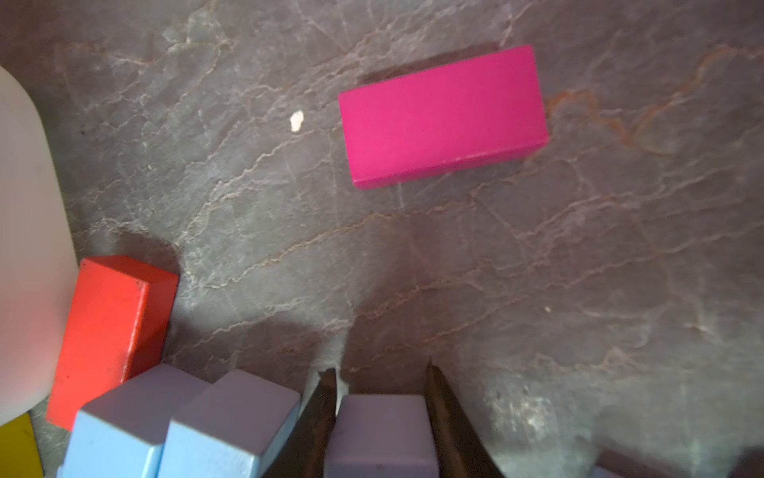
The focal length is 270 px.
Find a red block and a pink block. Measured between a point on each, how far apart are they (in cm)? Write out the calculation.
Red block: pixel (123, 299), depth ≈ 9.7 cm
Pink block: pixel (455, 116), depth ≈ 8.2 cm
Difference in the image plane ≈ 12.8 cm
Depth difference = 9.7 - 8.2 = 1.5 cm
Distance = sqrt(difference in the image plane^2 + depth difference^2) = sqrt(12.8^2 + 1.5^2) = 12.9 cm
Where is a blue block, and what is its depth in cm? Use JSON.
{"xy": [123, 422], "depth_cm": 8.4}
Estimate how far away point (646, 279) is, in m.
0.089
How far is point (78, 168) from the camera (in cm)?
11.6
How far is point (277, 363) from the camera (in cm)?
10.5
